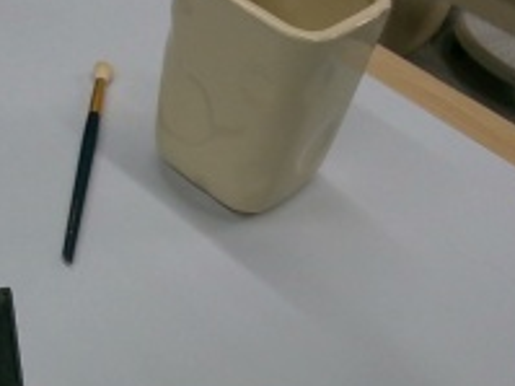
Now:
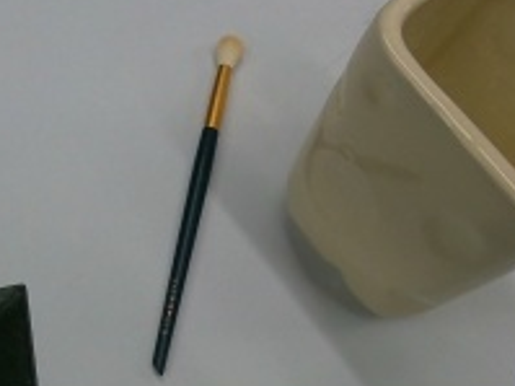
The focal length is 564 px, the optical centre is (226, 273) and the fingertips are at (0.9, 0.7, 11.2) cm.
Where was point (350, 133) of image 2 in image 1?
[179, 53]
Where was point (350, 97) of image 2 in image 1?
[176, 24]
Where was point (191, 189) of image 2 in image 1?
[83, 150]
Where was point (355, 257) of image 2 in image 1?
[212, 160]
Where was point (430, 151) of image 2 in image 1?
[228, 27]
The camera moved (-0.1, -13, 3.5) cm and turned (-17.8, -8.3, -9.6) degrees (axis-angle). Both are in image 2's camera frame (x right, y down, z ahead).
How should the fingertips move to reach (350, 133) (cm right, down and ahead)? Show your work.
Match in image 1: (179, 53)
Lens distortion: small
With the camera's turn undone = (179, 53) rotated by (17.8, 8.3, 9.6) degrees = (322, -185)
Parallax in y = -185 - 133 = -318 px
Pixels from centre = -185 - 273 = -458 px
Depth = (focal length * move down - pixels from centre * move ahead) / parallax = (564 * (-13) - (-458) * 3.5) / (-318) = (-7332 - (-1603)) / (-318) = -5729 / (-318) = 18.0 cm
Right of the camera = (x - centre x) * depth / focal length = (350 - 226) * 18.0 / 564 = 4.0 cm
Down from the camera = (y - centre y) * depth / focal length = (133 - 273) * 18.0 / 564 = -4.5 cm
Offset = (right, down, depth) - fingertips = (4.0, -4.5, 18.0) - (0.9, 0.7, 11.2) = (3.1, -5.2, 6.8) cm
Would closing now pinch that exact spot? no
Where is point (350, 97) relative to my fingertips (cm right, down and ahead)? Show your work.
Match in image 1: (176, 24)
Lens distortion: small
With the camera's turn undone = (176, 24) rotated by (17.8, 8.3, 9.6) degrees = (325, -228)
Parallax in y = -228 - 97 = -325 px
Pixels from centre = -228 - 273 = -501 px
Depth = (focal length * move down - pixels from centre * move ahead) / parallax = (564 * (-13) - (-501) * 3.5) / (-325) = (-7332 - (-1753.5)) / (-325) = -5578.5 / (-325) = 17.2 cm
Right of the camera = (x - centre x) * depth / focal length = (350 - 226) * 17.2 / 564 = 3.8 cm
Down from the camera = (y - centre y) * depth / focal length = (97 - 273) * 17.2 / 564 = -5.4 cm
Offset = (right, down, depth) - fingertips = (3.8, -5.4, 17.2) - (0.9, 0.7, 11.2) = (2.9, -6.1, 6.0) cm
Would closing now pinch that exact spot? no
